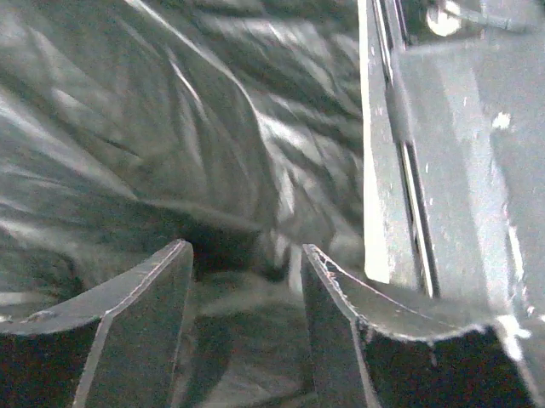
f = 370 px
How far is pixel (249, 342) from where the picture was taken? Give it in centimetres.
Roughly 27 centimetres

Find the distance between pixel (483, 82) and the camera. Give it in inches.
Roughly 13 inches

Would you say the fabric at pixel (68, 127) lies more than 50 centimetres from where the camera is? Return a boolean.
False

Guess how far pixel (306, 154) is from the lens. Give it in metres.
Roughly 0.32 metres

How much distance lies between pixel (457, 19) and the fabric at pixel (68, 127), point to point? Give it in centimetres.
Roughly 36 centimetres

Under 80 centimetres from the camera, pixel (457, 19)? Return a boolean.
True

